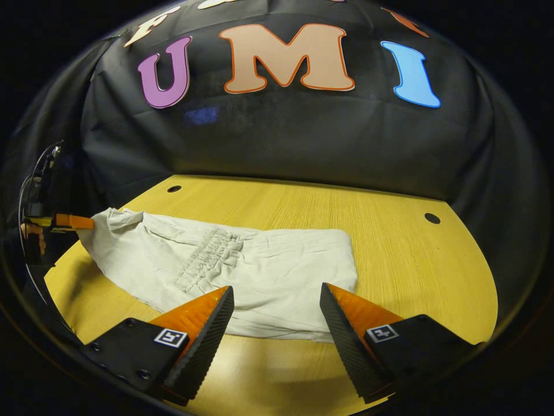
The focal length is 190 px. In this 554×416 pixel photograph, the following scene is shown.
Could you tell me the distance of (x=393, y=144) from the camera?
1.448ft

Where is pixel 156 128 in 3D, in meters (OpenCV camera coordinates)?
(-0.466, -0.354, 0.542)

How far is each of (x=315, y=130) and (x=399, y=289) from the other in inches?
19.59

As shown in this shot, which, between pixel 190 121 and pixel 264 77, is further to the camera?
pixel 190 121

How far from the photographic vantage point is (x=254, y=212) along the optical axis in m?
0.491

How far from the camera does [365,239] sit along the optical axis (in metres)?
0.363

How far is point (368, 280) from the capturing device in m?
0.267

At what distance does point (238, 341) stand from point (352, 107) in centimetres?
63.5

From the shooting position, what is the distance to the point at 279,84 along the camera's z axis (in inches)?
16.22

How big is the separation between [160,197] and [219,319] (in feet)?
2.320

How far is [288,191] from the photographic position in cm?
59.4

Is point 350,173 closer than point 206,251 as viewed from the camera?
No

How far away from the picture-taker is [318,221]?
0.440 meters

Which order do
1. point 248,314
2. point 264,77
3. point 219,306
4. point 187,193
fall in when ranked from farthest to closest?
point 187,193, point 264,77, point 248,314, point 219,306

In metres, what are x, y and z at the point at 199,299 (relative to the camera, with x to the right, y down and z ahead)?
(-0.056, 0.076, 0.111)

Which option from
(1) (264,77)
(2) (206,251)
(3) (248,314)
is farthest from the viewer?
(1) (264,77)

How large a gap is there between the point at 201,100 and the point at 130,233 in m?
0.500

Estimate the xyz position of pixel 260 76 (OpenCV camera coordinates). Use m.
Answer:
(-0.044, -0.428, 0.401)

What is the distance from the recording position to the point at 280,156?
0.571 m

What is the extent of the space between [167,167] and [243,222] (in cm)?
50.0

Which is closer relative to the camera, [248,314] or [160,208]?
[248,314]

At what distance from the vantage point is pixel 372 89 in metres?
0.365

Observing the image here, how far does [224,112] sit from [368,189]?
1.809 ft
